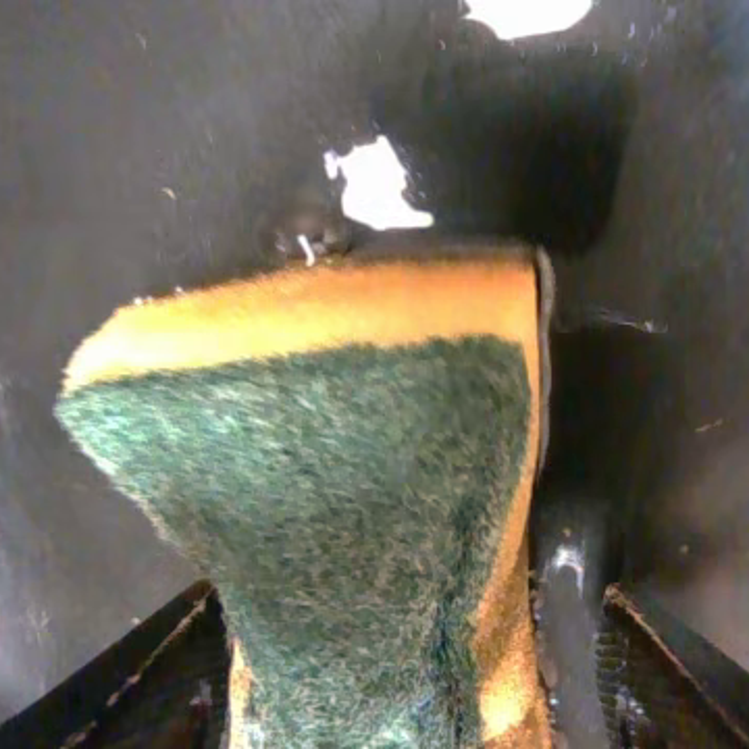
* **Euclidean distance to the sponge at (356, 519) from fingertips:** 27 millimetres
